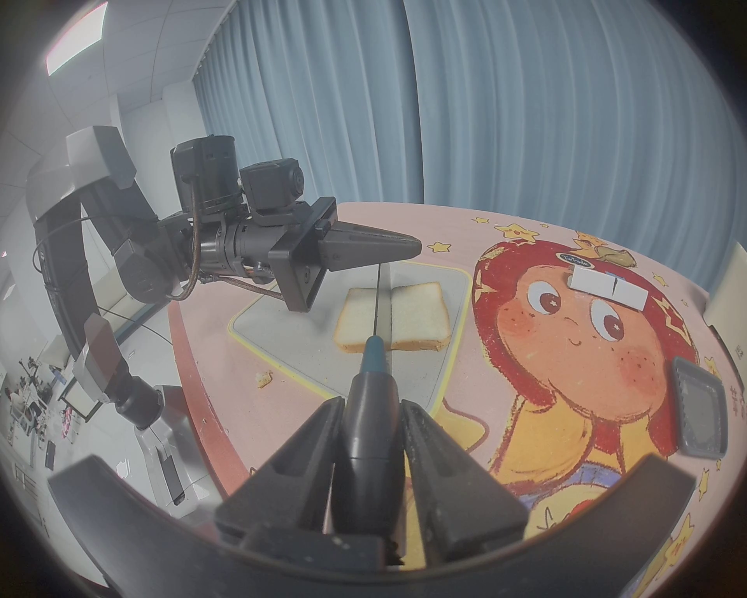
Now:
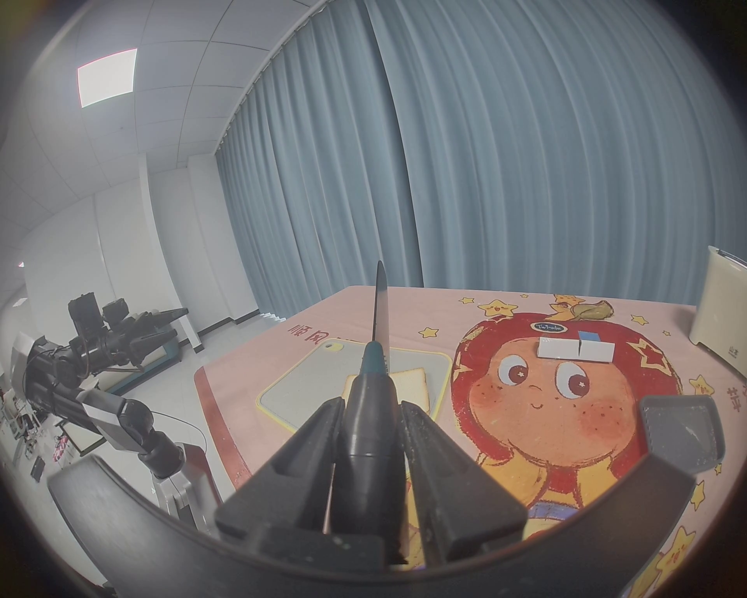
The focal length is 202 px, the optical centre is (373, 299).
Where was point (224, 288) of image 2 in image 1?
hidden
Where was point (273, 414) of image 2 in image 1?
[248, 341]
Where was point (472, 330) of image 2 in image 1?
[491, 250]
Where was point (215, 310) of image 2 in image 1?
hidden
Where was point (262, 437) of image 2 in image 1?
[234, 371]
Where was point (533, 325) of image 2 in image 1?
[559, 255]
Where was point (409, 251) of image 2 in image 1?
[411, 172]
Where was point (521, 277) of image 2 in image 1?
[531, 214]
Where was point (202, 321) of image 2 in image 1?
hidden
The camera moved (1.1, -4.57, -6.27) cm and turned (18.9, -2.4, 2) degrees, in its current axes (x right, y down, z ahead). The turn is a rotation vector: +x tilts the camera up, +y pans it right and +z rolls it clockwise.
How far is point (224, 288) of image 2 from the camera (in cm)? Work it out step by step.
In image 1: hidden, so can't triangulate
Estimated depth ≈ 283.3 cm
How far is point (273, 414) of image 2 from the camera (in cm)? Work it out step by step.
In image 1: (248, 341)
Lens distortion: too large to triangulate
Estimated depth ≈ 24.6 cm
